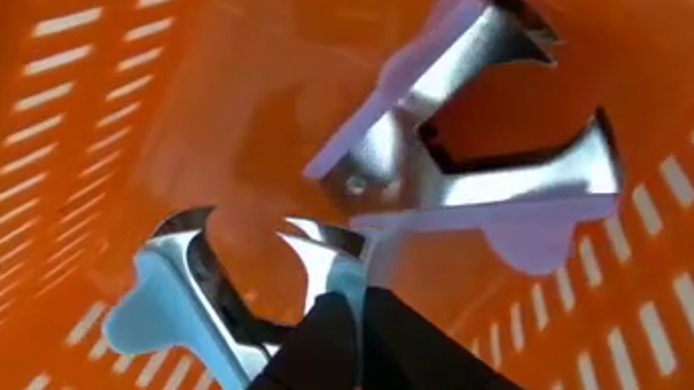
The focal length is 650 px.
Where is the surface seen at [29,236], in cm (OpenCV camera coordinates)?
(-6.9, 0.9, 13.5)

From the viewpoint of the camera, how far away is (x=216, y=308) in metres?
0.121

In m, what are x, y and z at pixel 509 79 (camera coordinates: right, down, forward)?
(0.031, -0.022, 0.128)

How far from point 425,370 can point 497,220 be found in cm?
5.1

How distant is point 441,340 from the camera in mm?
85

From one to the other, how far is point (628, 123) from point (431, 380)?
0.075 metres

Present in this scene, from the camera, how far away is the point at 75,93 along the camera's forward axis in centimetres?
11.7

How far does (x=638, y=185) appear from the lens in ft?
0.416

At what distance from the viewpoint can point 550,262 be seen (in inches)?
4.98

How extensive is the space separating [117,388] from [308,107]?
85 millimetres

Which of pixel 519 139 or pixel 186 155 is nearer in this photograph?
pixel 519 139

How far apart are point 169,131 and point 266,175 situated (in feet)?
0.083

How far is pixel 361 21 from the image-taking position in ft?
0.420

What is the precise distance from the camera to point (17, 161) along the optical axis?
11.4 centimetres

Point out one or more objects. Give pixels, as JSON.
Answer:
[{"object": "pale blue stapler remover", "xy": [182, 306]}]

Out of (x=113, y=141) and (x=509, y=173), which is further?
(x=113, y=141)

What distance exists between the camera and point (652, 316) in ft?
0.367
